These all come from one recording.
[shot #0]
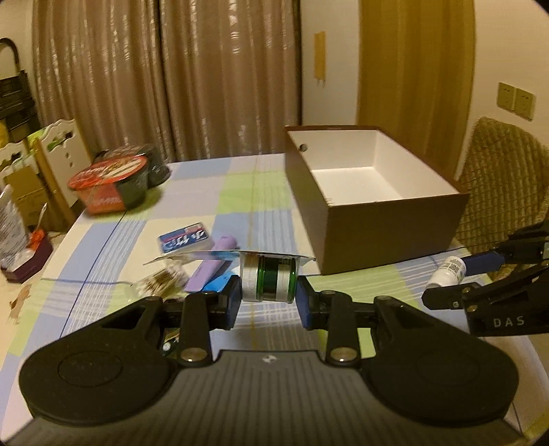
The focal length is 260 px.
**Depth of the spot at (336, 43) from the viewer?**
74.7 cm.

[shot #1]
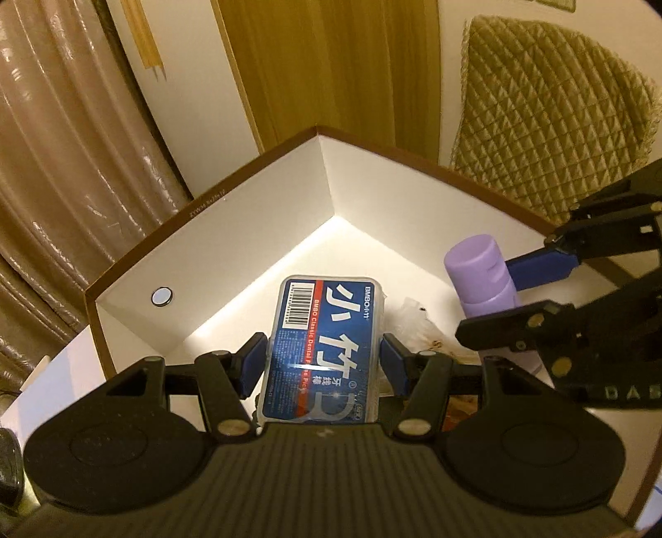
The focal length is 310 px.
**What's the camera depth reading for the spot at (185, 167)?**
94.9 cm, roughly.

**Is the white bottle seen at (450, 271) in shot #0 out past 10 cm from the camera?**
Yes.

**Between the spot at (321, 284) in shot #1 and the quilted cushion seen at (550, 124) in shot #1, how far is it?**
Roughly 57.4 cm in a straight line.

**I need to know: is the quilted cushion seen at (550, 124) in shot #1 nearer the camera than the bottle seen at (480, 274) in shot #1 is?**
No.

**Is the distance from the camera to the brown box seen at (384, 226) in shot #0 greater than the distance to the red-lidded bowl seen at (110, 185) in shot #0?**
No.

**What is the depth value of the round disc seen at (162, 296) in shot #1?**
Depth: 23.2 cm.

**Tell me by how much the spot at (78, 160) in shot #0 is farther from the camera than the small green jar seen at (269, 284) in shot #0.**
86.1 cm.

